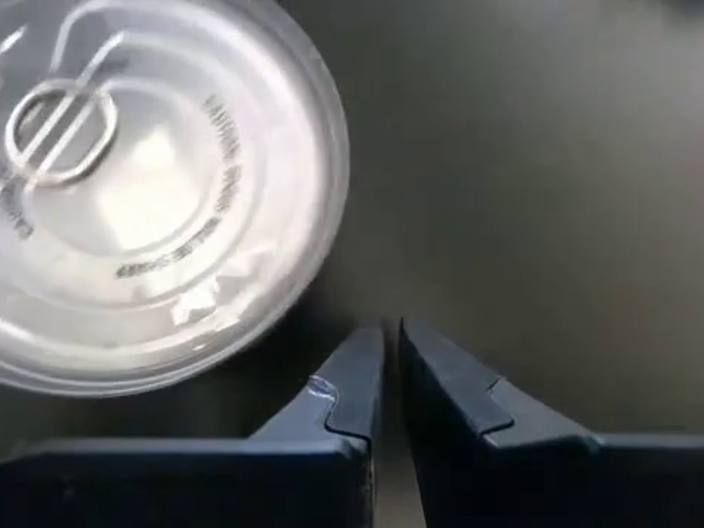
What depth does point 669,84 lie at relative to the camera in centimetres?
15.0

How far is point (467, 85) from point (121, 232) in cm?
10.4

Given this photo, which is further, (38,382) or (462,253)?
(462,253)

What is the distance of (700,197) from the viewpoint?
14.4 cm

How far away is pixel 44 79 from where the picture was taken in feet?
0.32

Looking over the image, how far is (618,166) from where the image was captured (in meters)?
0.14

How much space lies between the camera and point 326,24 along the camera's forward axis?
14.0 cm

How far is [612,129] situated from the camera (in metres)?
0.14

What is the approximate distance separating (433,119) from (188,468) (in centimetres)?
12.4

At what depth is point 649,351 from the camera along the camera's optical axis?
133 mm

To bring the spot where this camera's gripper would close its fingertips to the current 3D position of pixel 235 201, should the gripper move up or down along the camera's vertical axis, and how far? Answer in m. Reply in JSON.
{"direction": "up", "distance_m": 0.032}

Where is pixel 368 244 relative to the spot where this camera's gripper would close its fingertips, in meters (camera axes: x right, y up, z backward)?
(-0.007, 0.024, -0.021)

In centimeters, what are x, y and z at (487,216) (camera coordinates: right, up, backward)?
(3.9, 1.4, -13.5)

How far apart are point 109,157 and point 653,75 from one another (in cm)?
16.0

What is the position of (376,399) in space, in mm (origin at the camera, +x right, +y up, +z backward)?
(4, -20, -71)

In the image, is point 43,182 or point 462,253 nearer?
point 43,182

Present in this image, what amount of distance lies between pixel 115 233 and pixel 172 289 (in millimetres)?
16

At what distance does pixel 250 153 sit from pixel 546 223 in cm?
8.6

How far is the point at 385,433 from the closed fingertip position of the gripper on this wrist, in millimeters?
25

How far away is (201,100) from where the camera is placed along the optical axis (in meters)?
0.10

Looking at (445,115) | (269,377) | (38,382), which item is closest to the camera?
(38,382)

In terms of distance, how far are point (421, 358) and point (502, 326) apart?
5.5 cm

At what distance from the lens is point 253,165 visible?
10.2 cm

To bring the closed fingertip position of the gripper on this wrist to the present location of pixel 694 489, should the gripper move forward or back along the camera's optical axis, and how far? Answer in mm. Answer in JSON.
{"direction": "back", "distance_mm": 74}

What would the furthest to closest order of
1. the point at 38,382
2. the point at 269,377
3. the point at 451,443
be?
1. the point at 269,377
2. the point at 38,382
3. the point at 451,443

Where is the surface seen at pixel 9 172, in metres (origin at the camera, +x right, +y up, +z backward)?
(-0.069, 0.018, -0.095)
